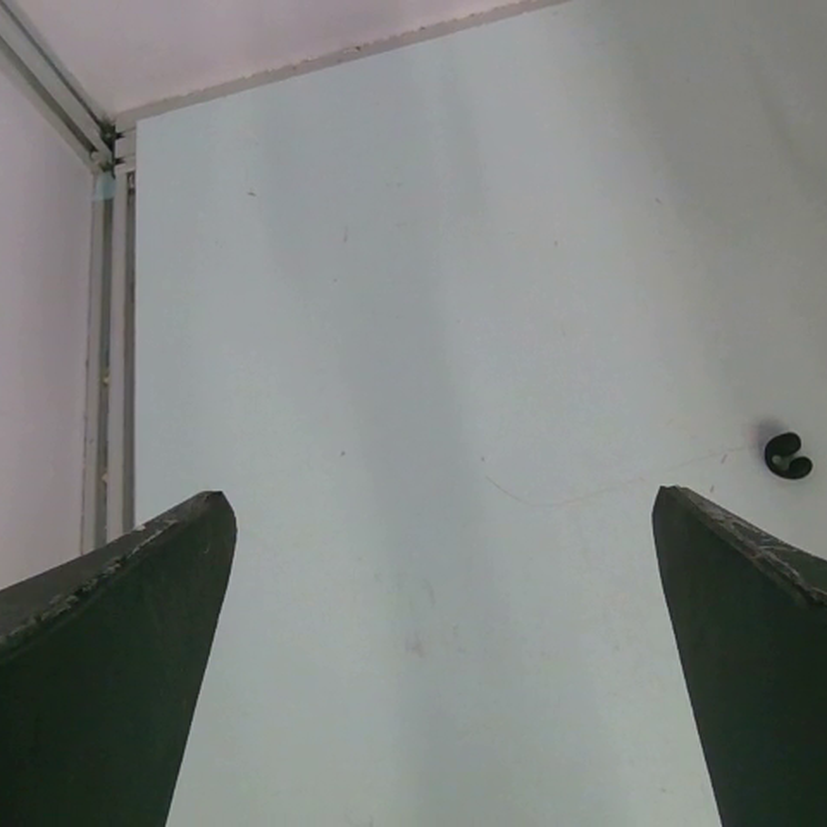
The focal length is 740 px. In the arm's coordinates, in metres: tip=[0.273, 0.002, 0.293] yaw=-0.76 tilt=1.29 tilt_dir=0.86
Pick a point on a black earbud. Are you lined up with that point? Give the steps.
Black earbud: at (789, 466)
Where the gripper would land if lowered vertically: (544, 655)
Offset right in the image: about 0.143 m
Offset up in the image: about 0.098 m
Image right, in the arm's axes = (cos(yaw), sin(yaw)) = (cos(-0.76), sin(-0.76)) = (0.725, -0.689)
Image up, in the arm's axes = (-sin(yaw), cos(yaw)) = (0.689, 0.725)
Move = offset right * image right + offset up * image up = 0.143 * (0.725, -0.689) + 0.098 * (0.689, 0.725) = (0.171, -0.027) m
New position = tip + move = (0.273, 0.002) + (0.171, -0.027) = (0.444, -0.025) m
Distance to move = sqrt(0.171^2 + (-0.027)^2) = 0.173 m
Lined up (within 0.02 m)? 0.173 >= 0.02, so no
